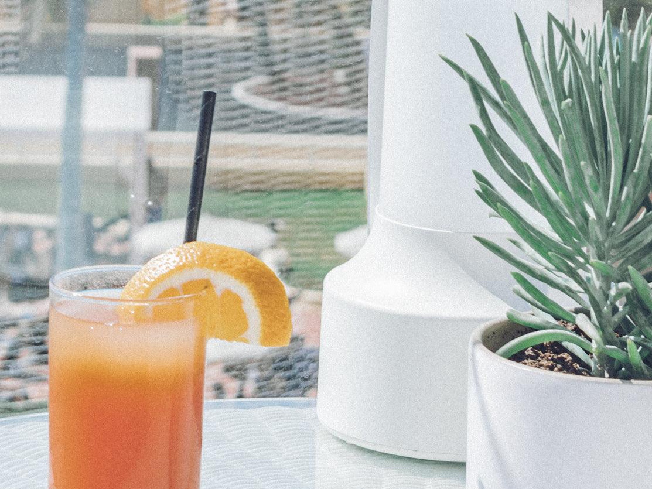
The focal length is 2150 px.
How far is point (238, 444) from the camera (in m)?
1.28
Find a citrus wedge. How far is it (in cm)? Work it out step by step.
Position in the image: (226, 290)
Edge pixels: (146, 263), (290, 317)
Size in pixels = √((290 − 146)² + (317 − 263)²) = 154 px
True size ≈ 6.9 cm
Depth = focal length × true size / size in pixels = 2150 × 6.9 / 154 = 96.3 cm
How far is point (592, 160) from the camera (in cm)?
92.5
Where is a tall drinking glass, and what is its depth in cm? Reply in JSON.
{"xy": [124, 449], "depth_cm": 94.3}
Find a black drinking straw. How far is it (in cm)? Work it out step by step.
Position in the image: (199, 167)
Edge pixels: (189, 240), (210, 91)
Size in pixels = √((210 − 189)² + (240 − 91)²) = 150 px
True size ≈ 6.9 cm
Depth = focal length × true size / size in pixels = 2150 × 6.9 / 150 = 98.9 cm
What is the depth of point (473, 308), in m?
1.26
